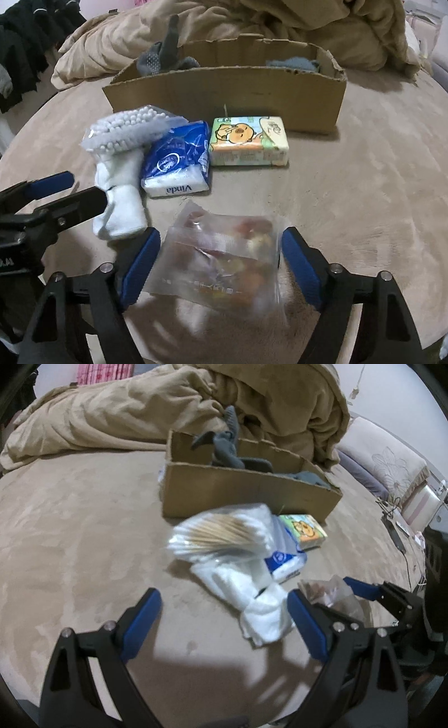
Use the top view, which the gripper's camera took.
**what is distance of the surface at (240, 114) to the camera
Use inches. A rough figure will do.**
7

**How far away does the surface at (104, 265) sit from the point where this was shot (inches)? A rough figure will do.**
3

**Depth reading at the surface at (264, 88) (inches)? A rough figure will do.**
6

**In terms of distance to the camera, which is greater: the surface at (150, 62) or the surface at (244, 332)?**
surface at (150, 62)

